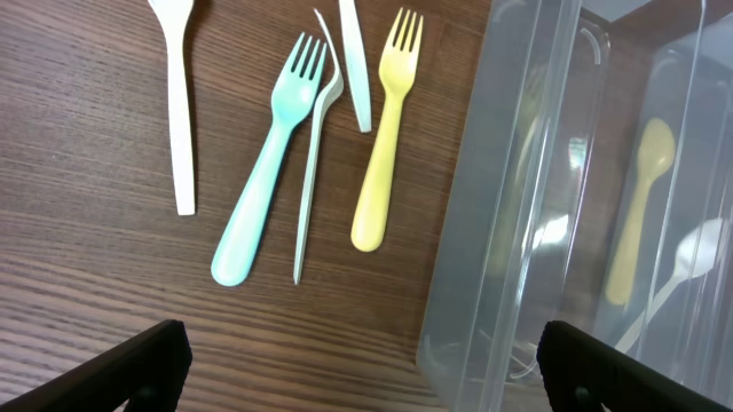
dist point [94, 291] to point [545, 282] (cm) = 30.5
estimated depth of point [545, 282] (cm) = 28.9
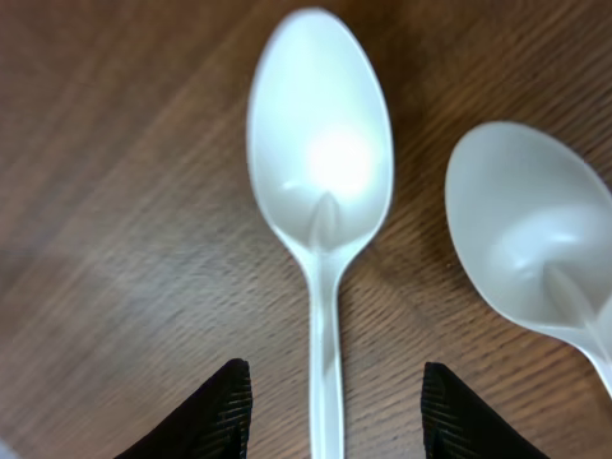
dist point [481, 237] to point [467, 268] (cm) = 0.9
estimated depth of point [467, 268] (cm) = 11.0
